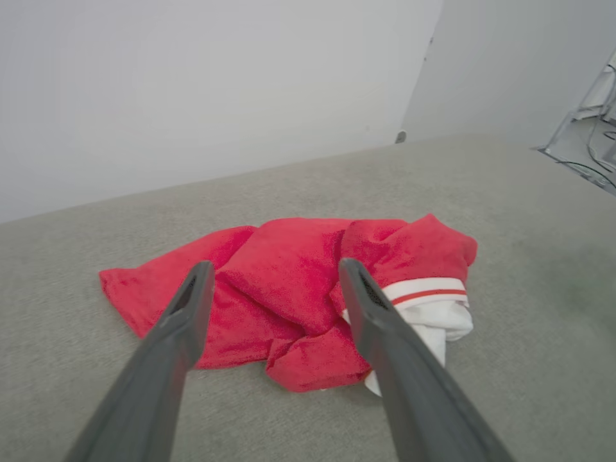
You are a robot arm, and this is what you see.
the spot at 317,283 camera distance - 0.246 m
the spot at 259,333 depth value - 0.240 m
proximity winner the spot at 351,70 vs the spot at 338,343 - the spot at 338,343
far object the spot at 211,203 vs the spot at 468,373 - the spot at 211,203
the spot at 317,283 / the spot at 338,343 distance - 0.046 m
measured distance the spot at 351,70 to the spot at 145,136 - 0.382 m
